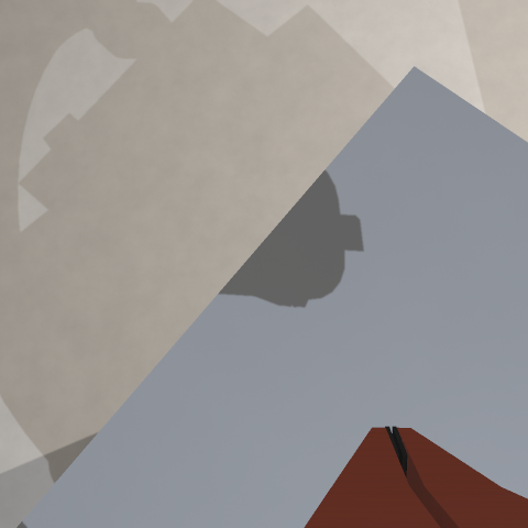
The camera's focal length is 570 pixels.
> Is pixel 484,327 on the gripper's right or left side?
(A) left (B) right
B
> Vertical misalignment, gripper frame, to pixel 484,327: how much and which way?
0.4 in up.
> From the jaws, how far left or right is pixel 250,409?
(A) 1.6 in right (B) 1.6 in left
B
